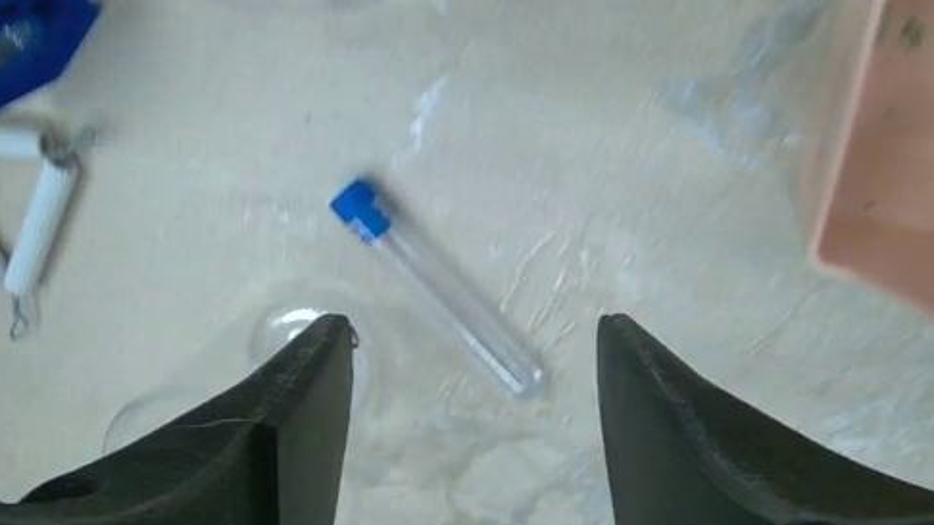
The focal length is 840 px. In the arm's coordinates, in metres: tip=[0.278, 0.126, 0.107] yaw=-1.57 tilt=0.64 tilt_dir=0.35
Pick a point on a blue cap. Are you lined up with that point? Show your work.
Blue cap: at (10, 27)
Going straight down, the gripper lands at: (559, 201)
Offset right in the picture ≈ -0.148 m
Offset up in the picture ≈ 0.049 m
Picture right, in the arm's axes = (cos(yaw), sin(yaw)) = (cos(-1.57), sin(-1.57)) = (0.001, -1.000)
Picture up, in the arm's axes = (-sin(yaw), cos(yaw)) = (1.000, 0.001)
Move = offset right · picture right + offset up · picture up = -0.148 · (0.001, -1.000) + 0.049 · (1.000, 0.001) = (0.049, 0.148) m
Goal = tip + move = (0.278, 0.126) + (0.049, 0.148) = (0.327, 0.274) m
Distance to move = √(0.049² + 0.148²) = 0.156 m
Lined up (within 0.02 m)? 0.156 ≥ 0.02, so no
